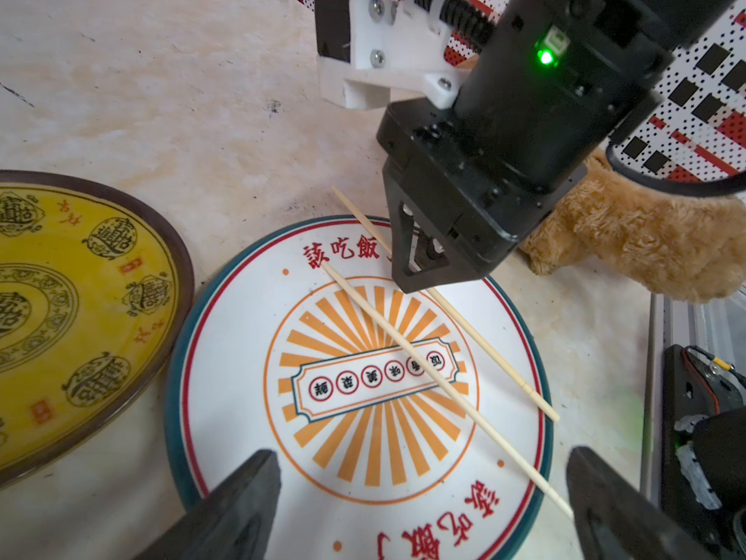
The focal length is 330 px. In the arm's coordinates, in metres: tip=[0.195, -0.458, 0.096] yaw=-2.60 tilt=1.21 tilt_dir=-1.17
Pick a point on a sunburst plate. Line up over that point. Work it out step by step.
Sunburst plate: at (231, 395)
Where the gripper would land: (364, 510)
Error right in the picture ~ -0.068 m
Error up in the picture ~ 0.038 m
Picture right, in the arm's axes = (cos(yaw), sin(yaw)) = (cos(-2.60), sin(-2.60)) = (-0.857, -0.516)
Picture up, in the arm's axes = (-sin(yaw), cos(yaw)) = (0.516, -0.857)
Move = error right * picture right + error up * picture up = -0.068 * (-0.857, -0.516) + 0.038 * (0.516, -0.857) = (0.078, 0.003) m
Goal = tip + move = (0.195, -0.458) + (0.078, 0.003) = (0.273, -0.455) m
Distance to move = sqrt(0.078**2 + 0.003**2) = 0.078 m
Already lined up (within 0.02 m)? 0.078 >= 0.02, so no
